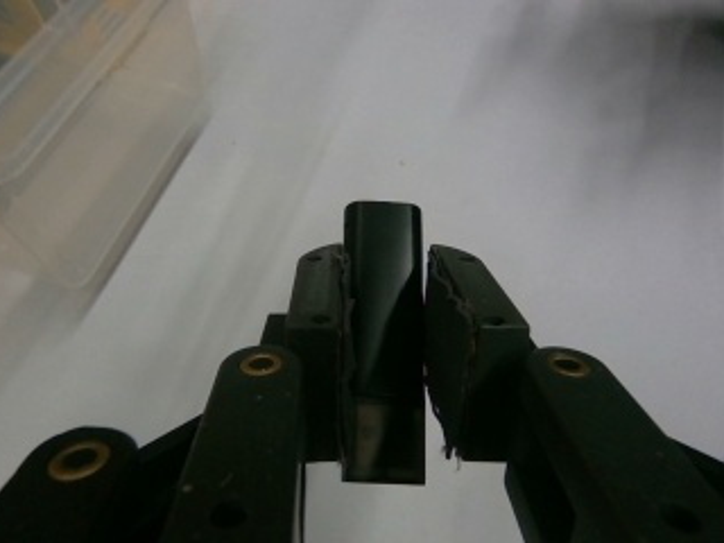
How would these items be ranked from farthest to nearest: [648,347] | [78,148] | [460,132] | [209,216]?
[460,132] → [209,216] → [648,347] → [78,148]

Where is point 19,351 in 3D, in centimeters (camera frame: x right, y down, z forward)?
(-13.7, 3.2, 18.8)

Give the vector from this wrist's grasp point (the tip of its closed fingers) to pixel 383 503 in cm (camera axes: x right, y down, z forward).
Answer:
(0.2, 7.2, 5.4)

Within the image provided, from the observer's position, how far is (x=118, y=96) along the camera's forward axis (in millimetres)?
165

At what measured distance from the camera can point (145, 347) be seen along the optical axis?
0.625 feet

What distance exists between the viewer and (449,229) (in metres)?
0.223

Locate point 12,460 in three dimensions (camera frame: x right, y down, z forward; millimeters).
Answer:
(-125, 68, 168)

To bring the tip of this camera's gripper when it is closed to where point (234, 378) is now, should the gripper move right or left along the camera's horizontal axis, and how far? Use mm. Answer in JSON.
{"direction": "left", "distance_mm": 22}

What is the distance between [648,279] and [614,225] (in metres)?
0.029

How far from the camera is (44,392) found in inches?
7.10

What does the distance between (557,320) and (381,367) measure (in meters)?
0.136

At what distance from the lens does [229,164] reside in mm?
238

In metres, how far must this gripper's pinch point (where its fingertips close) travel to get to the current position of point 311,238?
0.111

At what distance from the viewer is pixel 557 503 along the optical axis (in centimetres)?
6.3

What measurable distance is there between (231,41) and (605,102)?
21.1 centimetres

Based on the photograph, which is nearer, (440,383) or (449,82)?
(440,383)

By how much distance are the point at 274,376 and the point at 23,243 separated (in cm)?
12.1

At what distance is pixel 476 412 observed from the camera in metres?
0.076

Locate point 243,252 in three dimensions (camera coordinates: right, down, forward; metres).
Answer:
(-0.052, -0.008, 0.213)

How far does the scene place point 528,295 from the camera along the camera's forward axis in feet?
0.681

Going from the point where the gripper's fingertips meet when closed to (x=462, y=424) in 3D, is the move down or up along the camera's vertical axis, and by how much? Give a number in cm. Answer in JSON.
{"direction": "down", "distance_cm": 1.7}

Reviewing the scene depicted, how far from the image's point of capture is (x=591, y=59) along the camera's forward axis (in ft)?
0.929

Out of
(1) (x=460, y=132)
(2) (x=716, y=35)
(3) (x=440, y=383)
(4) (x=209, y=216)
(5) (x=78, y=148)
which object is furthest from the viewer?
(2) (x=716, y=35)

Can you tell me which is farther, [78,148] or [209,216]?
[209,216]

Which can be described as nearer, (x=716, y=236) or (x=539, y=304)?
(x=539, y=304)

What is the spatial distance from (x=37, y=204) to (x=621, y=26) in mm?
324

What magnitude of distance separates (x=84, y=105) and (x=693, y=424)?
0.778 ft
